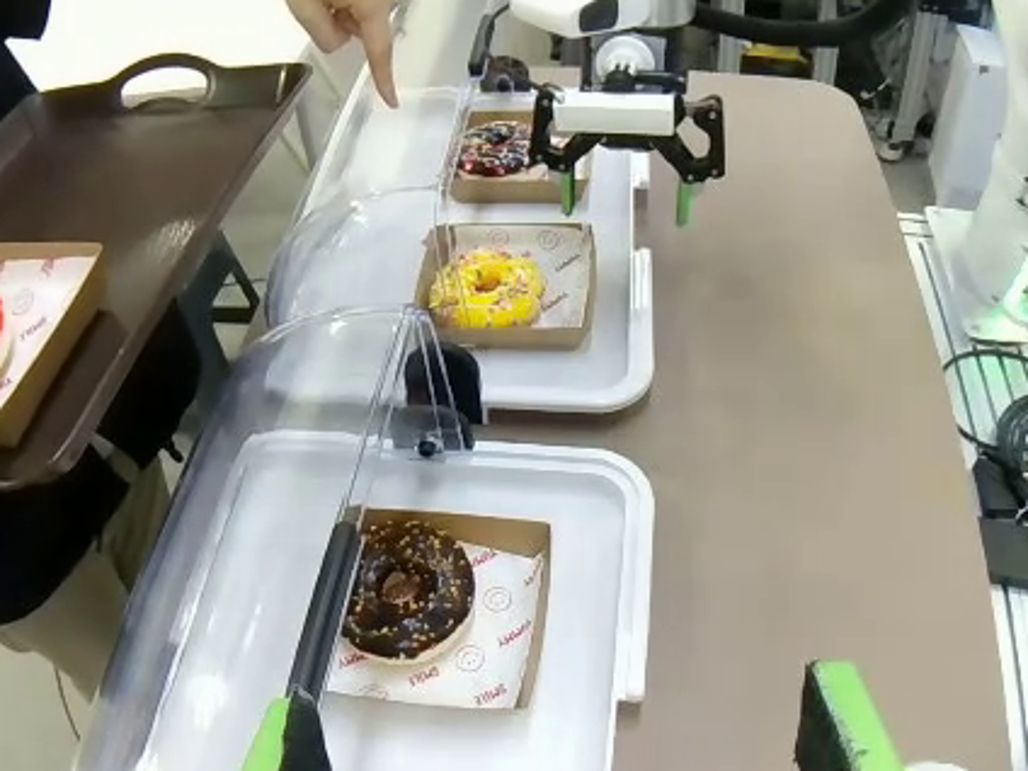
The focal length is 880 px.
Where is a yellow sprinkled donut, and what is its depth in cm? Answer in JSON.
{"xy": [490, 289], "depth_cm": 70.8}
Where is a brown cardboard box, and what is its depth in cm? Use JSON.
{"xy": [6, 430], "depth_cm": 37.8}
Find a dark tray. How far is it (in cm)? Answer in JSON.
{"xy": [81, 168], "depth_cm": 52.7}
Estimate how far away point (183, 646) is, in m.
0.532
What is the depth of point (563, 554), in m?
0.564
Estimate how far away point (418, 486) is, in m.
0.597
